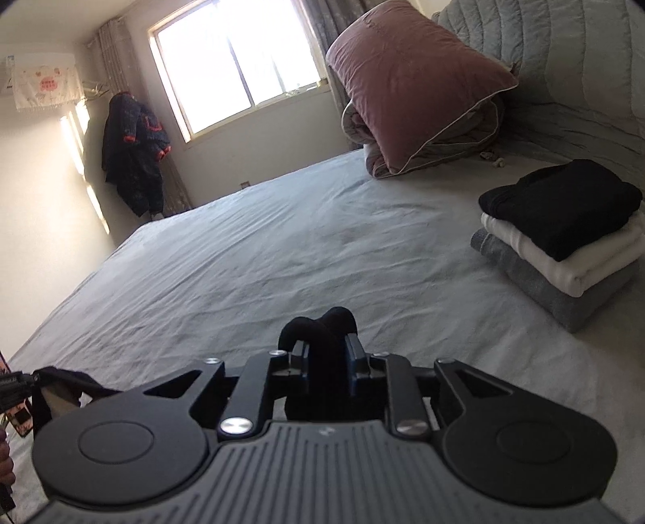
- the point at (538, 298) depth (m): 0.27
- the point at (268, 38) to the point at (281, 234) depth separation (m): 1.31
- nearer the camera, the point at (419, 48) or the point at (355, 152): point at (419, 48)
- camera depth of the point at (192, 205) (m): 2.68
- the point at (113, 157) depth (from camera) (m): 1.96
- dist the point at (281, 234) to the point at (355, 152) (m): 0.86
